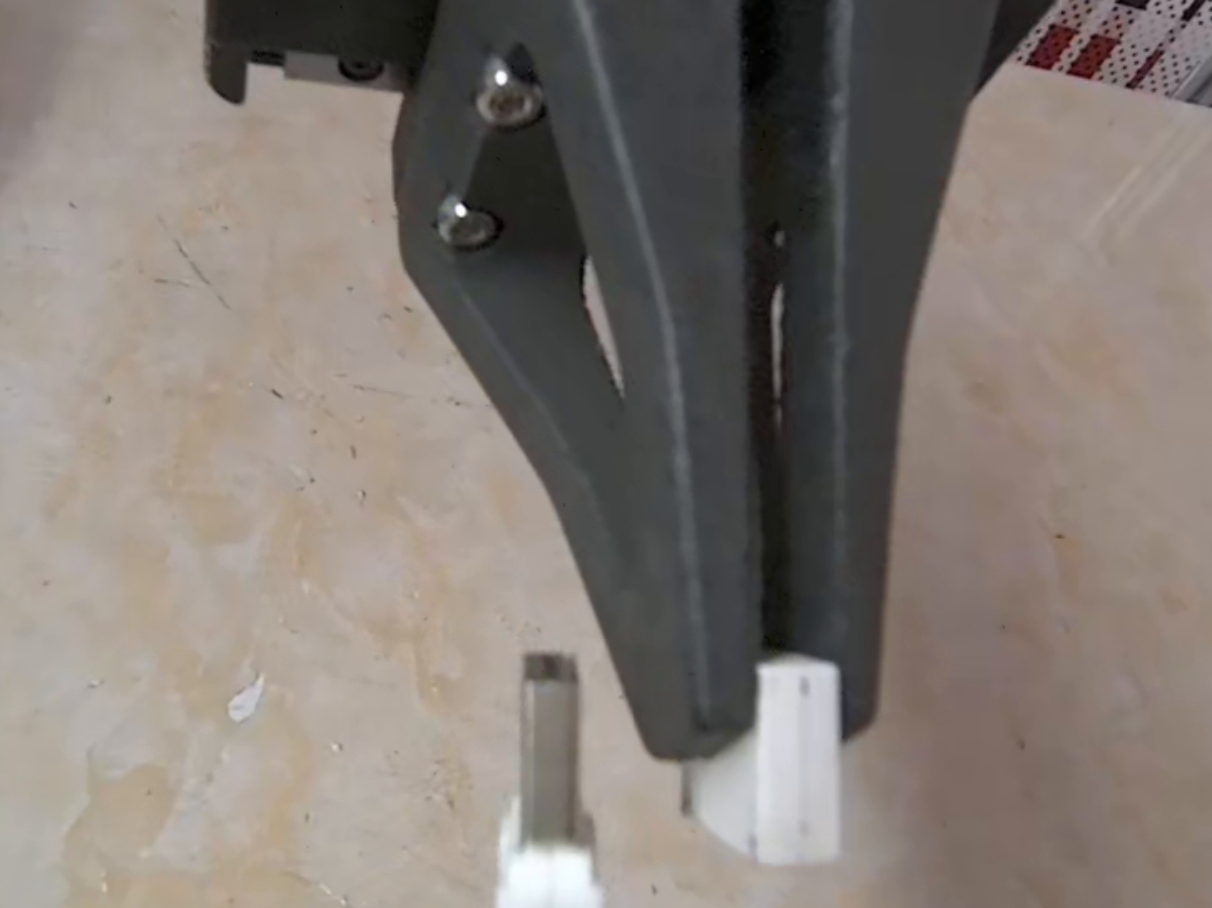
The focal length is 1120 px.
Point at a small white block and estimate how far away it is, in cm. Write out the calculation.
Position in the image: (766, 788)
Edge pixels: (699, 759), (838, 759)
Size in pixels = 838 - 699 = 139 px
True size: about 1.3 cm
Depth = focal length * true size / size in pixels = 1120 * 1.3 / 139 = 10.5 cm
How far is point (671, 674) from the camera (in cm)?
10.0
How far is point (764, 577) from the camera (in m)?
0.105
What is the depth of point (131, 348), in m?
0.428
